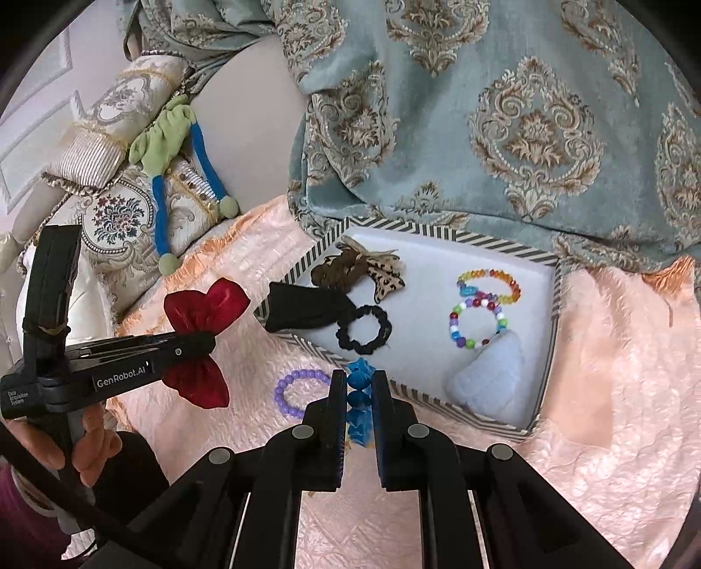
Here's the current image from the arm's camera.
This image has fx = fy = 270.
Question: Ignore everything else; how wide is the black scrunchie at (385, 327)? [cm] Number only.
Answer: 6.3

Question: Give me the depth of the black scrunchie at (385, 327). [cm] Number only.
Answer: 29.5

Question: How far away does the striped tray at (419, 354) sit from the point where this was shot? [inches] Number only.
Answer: 10.6

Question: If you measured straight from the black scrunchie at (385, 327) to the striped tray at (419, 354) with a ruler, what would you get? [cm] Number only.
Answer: 4.9

